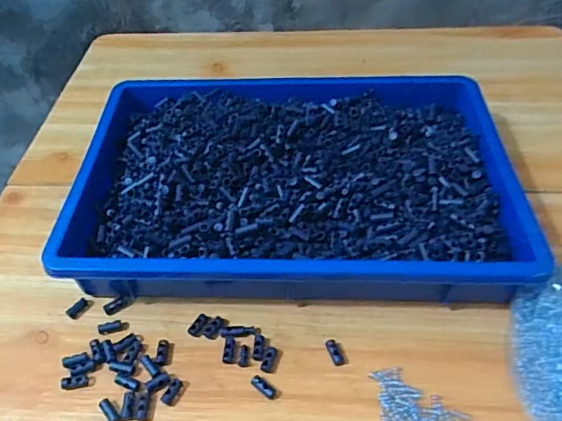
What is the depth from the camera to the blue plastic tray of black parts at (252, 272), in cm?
46.4
